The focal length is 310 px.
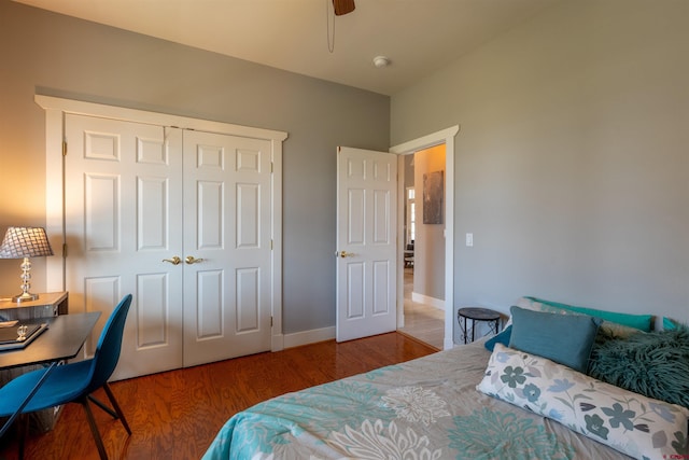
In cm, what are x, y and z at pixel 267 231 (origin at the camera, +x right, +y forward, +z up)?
(-76, 305, -1)

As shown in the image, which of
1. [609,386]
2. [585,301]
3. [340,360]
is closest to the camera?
[609,386]

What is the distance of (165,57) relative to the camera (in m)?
2.62

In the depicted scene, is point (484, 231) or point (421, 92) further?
point (421, 92)

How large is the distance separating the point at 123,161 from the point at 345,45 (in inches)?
81.0

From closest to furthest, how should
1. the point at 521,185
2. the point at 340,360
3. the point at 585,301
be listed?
the point at 585,301, the point at 521,185, the point at 340,360

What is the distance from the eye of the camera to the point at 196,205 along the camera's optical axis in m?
2.72

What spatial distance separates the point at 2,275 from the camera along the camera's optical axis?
7.09ft

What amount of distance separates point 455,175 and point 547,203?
85 cm

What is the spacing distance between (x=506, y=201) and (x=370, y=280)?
1.63 m

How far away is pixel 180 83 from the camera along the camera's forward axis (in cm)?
268

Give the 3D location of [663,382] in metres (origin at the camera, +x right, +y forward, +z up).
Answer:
(1.23, 1.19, -0.59)

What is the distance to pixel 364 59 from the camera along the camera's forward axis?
2881 mm

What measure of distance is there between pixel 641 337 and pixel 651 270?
0.50m

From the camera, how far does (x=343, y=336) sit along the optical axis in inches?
131

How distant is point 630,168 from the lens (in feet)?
5.85

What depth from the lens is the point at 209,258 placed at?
2.79 meters

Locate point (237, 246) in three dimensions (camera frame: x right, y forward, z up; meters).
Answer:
(-1.01, 2.91, -0.15)

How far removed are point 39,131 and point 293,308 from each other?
247 cm

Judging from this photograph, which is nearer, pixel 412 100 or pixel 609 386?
pixel 609 386

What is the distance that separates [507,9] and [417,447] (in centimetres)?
271

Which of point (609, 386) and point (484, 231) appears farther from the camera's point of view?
point (484, 231)

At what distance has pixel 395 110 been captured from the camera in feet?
12.0
